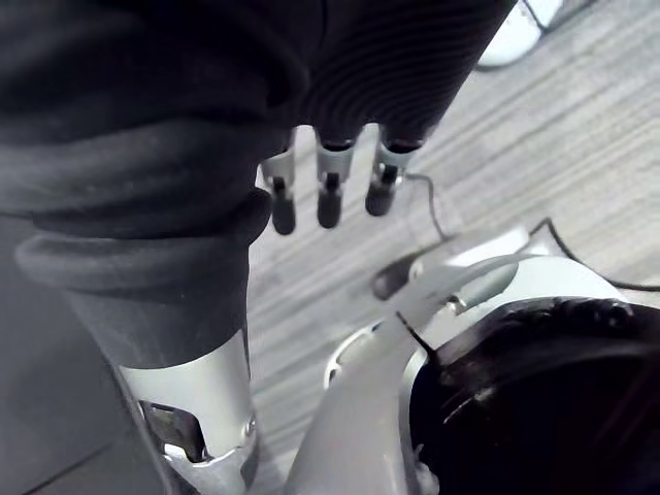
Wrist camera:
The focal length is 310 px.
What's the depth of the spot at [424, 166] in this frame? 537 millimeters
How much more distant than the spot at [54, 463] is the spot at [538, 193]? 150 millimeters
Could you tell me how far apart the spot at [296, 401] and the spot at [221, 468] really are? 556 millimeters
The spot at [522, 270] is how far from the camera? 187 millimeters
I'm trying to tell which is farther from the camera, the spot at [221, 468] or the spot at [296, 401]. The spot at [296, 401]
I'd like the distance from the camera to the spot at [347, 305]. 576 millimeters
